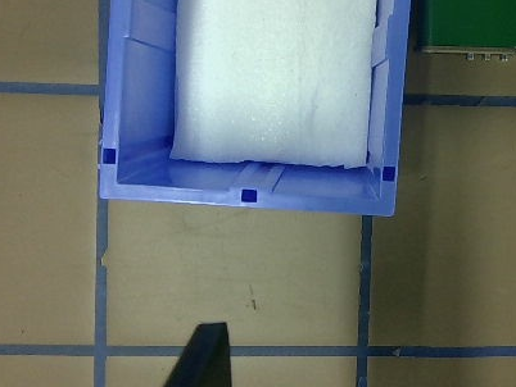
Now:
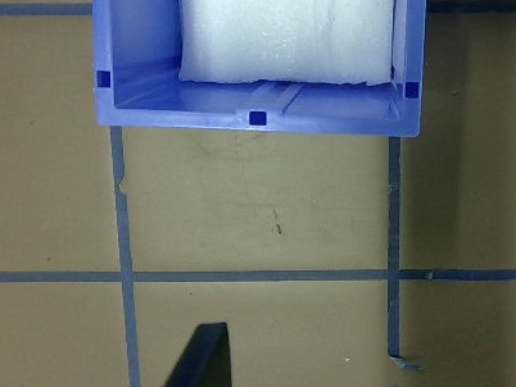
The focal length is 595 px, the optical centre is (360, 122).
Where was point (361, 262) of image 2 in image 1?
[332, 338]
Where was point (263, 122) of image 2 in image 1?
[254, 199]
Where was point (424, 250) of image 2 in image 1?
[392, 327]
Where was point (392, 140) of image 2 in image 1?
[365, 219]
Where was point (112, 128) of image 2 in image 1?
[101, 203]
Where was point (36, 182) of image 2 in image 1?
[18, 253]
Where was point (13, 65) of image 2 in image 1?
[8, 140]
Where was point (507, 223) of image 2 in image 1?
[470, 301]
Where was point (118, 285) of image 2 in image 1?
[91, 359]
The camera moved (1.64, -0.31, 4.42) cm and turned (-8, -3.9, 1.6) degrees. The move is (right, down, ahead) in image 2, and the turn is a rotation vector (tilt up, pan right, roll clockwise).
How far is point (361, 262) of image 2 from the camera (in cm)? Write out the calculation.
Same point in image 1: (332, 338)
Lens distortion: small
Corrected for the turn = (332, 338) rotated by (8, 3.9, -1.6) degrees = (378, 248)
Disparity in x = 378 − 361 = 17 px
Pixels from centre = 378 − 360 = 18 px
Depth = (focal length × move right − pixels from centre × move ahead) / disparity = (595 × 1.64 − 18 × 4.42) / 17 = (975.8 − 79.56) / 17 = 896.24 / 17 = 52.7 cm
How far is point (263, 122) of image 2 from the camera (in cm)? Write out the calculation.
Same point in image 1: (254, 199)
Lens distortion: small
Corrected for the turn = (254, 199) rotated by (8, 3.9, -1.6) degrees = (297, 117)
Disparity in x = 297 − 263 = 34 px
Pixels from centre = 297 − 360 = -63 px
Depth = (focal length × move right − pixels from centre × move ahead) / disparity = (595 × 1.64 − (-63) × 4.42) / 34 = (975.8 − (-278.46)) / 34 = 1254.26 / 34 = 36.9 cm
